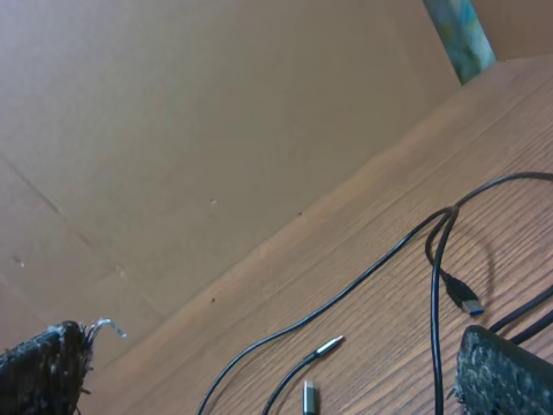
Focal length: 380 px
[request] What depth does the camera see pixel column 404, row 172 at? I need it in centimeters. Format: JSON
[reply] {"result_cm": 53.6}
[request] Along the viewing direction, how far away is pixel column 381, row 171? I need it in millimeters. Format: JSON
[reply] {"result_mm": 584}
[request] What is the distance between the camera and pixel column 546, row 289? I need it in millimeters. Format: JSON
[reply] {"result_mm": 267}
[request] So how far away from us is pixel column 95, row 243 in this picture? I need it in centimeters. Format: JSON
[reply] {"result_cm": 59.9}
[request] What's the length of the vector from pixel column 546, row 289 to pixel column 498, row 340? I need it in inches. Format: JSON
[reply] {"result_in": 9.3}
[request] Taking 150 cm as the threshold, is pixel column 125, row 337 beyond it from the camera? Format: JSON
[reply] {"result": false}
